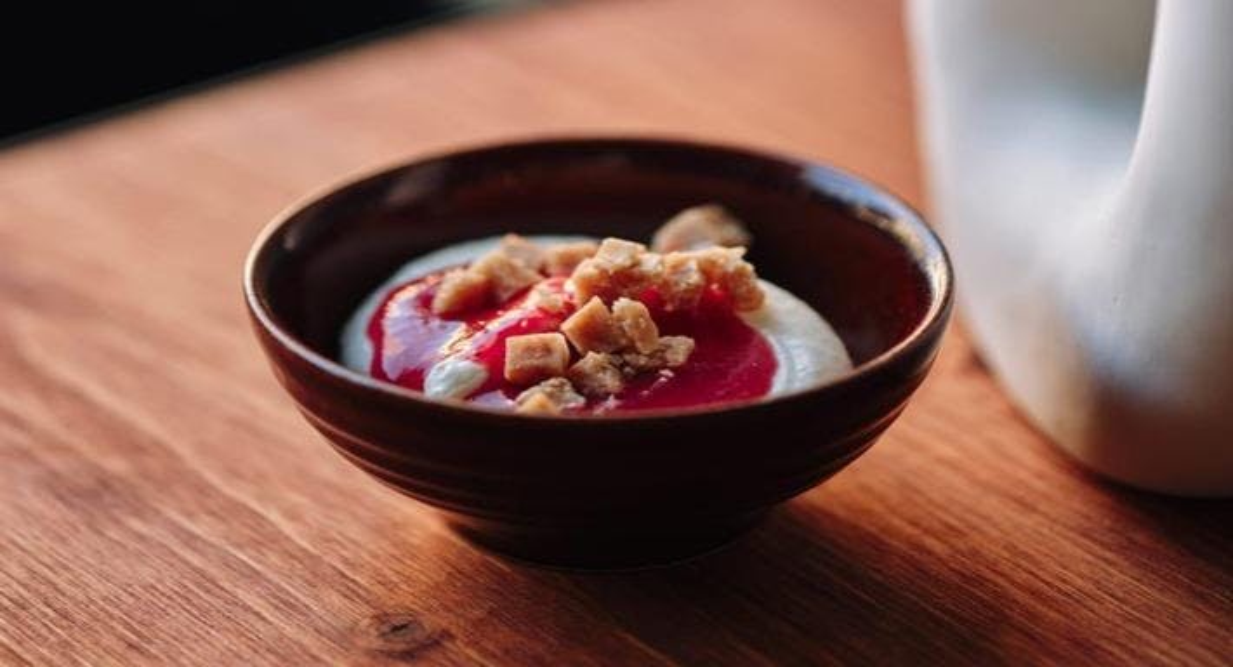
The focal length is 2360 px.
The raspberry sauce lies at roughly 0.397 metres from the camera.
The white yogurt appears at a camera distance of 0.410 metres.
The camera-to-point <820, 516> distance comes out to 0.416 metres.
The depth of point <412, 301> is 0.421 metres.
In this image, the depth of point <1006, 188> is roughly 0.455 metres.
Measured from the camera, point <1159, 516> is 0.419 metres away.
